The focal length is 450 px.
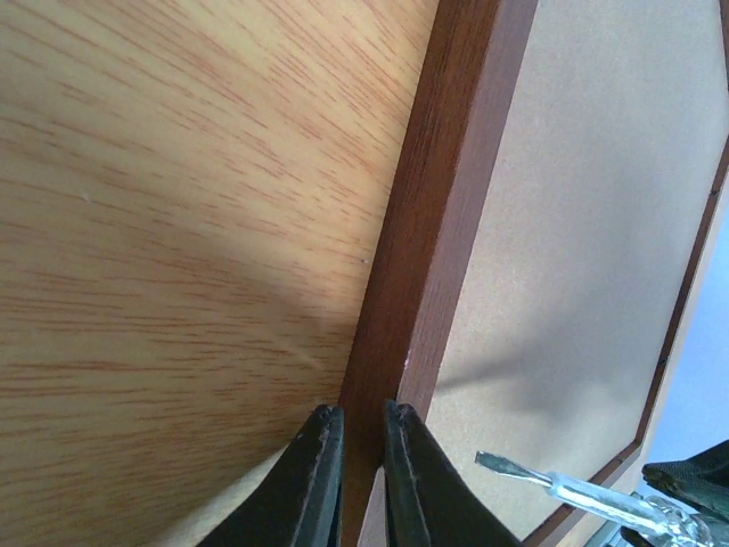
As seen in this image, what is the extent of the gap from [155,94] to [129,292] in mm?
28

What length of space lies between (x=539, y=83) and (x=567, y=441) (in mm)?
202

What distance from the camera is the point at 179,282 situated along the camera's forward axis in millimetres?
69

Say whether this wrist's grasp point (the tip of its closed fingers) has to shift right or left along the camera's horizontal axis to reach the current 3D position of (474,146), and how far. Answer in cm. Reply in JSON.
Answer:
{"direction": "right", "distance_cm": 2.4}

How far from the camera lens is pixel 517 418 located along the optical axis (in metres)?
0.180

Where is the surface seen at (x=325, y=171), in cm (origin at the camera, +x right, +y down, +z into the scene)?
(-0.7, -1.9, 8.6)

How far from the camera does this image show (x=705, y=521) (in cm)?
12.5

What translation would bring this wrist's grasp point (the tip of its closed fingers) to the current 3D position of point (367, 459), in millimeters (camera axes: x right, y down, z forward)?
(1, 7, 1)

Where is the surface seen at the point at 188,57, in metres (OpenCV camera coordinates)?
(-0.024, -0.030, 0.063)

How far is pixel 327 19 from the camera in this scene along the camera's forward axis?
0.256 ft

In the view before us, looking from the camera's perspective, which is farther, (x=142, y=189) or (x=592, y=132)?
(x=592, y=132)

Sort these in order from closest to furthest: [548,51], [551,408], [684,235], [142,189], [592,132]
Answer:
[142,189] → [548,51] → [592,132] → [551,408] → [684,235]

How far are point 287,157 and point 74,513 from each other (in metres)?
0.065

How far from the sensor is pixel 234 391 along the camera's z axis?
0.269 ft

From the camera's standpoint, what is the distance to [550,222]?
15.9 centimetres

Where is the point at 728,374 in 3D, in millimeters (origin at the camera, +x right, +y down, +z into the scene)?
(515, 146, 619)

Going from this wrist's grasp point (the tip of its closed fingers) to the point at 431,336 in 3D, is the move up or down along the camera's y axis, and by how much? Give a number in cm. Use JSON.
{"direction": "up", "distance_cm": 1.9}

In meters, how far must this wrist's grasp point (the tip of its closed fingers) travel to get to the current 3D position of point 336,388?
0.012

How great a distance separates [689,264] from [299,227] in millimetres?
448

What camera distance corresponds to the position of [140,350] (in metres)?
0.068

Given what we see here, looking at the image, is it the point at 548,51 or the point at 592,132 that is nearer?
the point at 548,51

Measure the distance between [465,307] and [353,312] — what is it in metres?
0.040

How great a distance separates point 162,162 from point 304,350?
4.7 centimetres

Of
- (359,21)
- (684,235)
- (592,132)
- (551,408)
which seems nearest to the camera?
(359,21)

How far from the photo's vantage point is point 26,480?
6.0cm

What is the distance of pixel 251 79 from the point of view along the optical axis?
70 millimetres

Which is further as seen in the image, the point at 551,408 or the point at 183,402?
the point at 551,408
